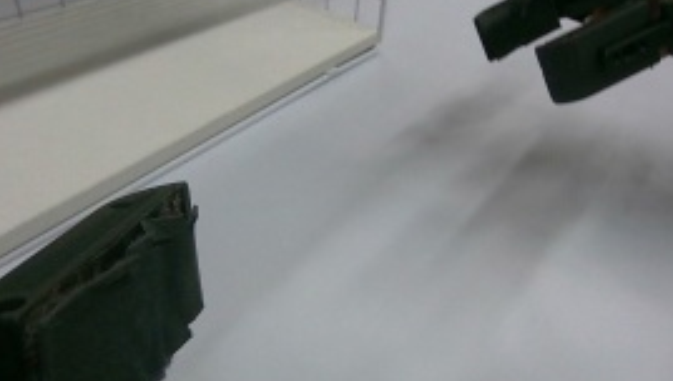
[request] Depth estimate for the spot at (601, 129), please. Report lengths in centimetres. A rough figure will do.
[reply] 33
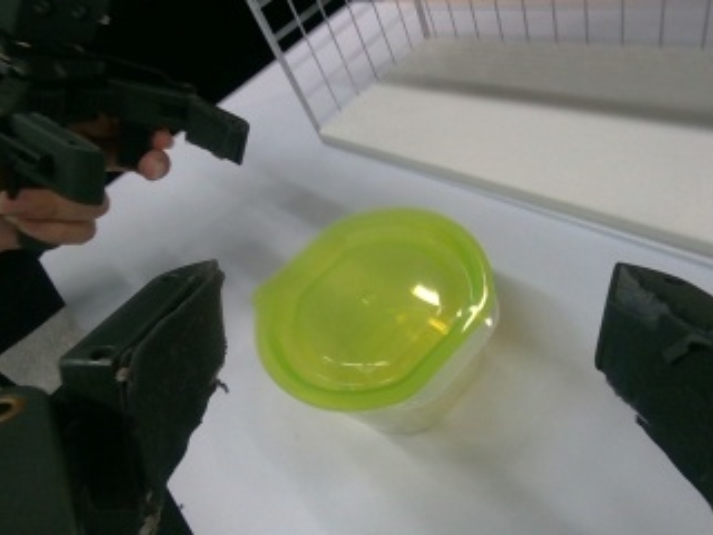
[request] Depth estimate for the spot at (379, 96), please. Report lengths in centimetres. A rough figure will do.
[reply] 42
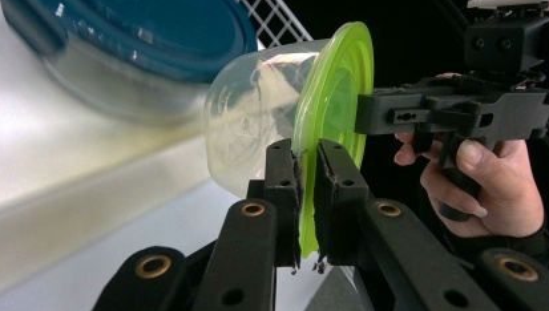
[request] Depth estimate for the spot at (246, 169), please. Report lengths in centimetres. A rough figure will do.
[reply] 17
